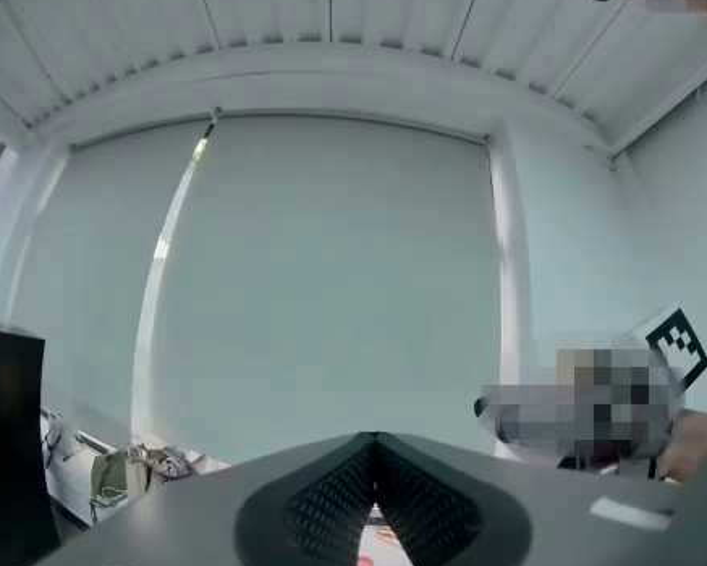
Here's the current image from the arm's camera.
Q1. Find the distance between the spot at (186, 290) and the camera. I need it in inches. Answer in JSON.
A1. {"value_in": 42.4}

Q2. Can you tell how far the spot at (337, 114) is from the camera (inches)? Answer in JSON.
A2. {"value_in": 53.1}

Q3. Is the spot at (416, 374) further back in the scene than the spot at (423, 175)? Answer in JSON.
A3. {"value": false}

Q4. Given 90 in, is the spot at (304, 321) nearer the camera than that? Answer in JSON.
A4. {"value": true}

Q5. Could you estimate how far the spot at (196, 351) is from the camera (inches)? Answer in JSON.
A5. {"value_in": 39.3}

